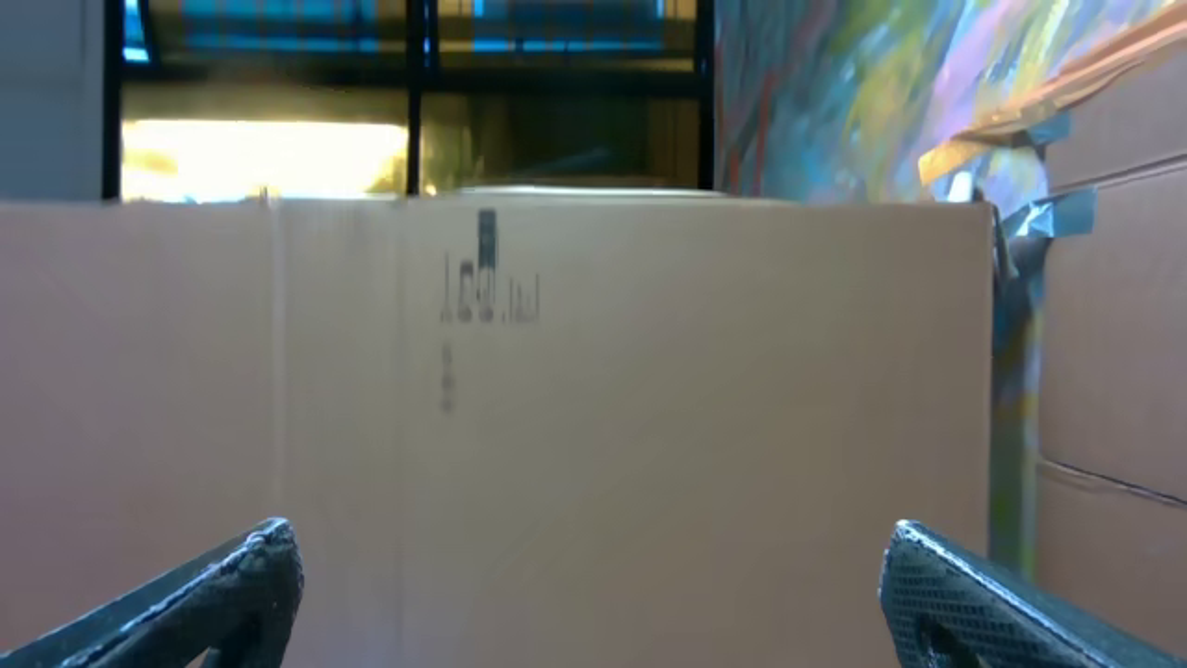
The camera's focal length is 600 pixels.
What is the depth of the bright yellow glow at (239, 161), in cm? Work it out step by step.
Real size ≈ 111.4 cm
Edge pixels: (125, 161), (397, 161)
Apparent size = 397 - 125 = 272 px
Distance = focal length × real size / apparent size = 600 × 111.4 / 272 = 245.7 cm
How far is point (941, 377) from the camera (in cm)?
66.5
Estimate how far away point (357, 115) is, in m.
2.46
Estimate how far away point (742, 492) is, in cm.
66.5
